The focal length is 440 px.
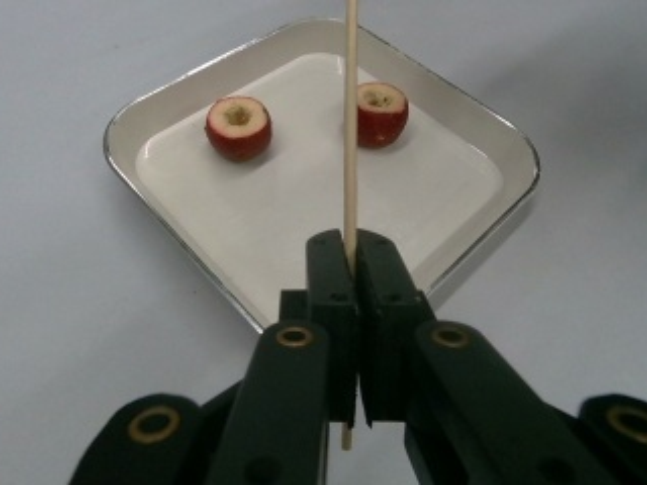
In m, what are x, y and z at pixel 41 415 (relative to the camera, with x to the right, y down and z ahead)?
(-0.094, 0.058, 0.141)

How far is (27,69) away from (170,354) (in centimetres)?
18.4

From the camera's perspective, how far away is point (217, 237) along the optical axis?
18.0cm

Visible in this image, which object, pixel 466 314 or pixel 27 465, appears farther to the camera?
pixel 466 314

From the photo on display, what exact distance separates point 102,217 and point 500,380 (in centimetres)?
17.3

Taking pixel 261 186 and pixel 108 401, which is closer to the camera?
pixel 108 401

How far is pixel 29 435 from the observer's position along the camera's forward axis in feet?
0.451

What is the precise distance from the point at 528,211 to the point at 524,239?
1.6 cm

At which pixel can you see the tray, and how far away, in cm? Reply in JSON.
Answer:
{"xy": [278, 213], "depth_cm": 18.9}

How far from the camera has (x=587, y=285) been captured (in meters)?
0.186

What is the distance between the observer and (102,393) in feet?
0.479

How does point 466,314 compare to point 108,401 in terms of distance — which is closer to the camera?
point 108,401

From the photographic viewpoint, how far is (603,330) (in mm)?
176

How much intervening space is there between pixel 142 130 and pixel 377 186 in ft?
0.365

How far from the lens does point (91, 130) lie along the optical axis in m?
0.208

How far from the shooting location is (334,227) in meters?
0.188

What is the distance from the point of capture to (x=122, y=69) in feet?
0.763

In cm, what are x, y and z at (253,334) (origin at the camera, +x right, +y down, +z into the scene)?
(-2.6, 3.4, 16.2)

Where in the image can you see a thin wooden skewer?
(348, 122)
